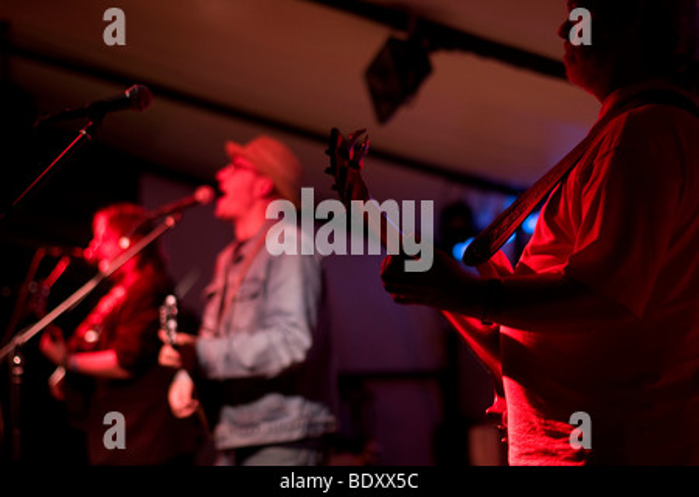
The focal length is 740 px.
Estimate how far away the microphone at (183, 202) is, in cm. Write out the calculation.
Edge pixels: (147, 213), (217, 190)
Actual size across the line of sight ≈ 36.6 cm
Size in pixels = √((217 − 147)² + (213 − 190)²) = 74 px
Depth = focal length × actual size / size in pixels = 740 × 36.6 / 74 = 366.0 cm
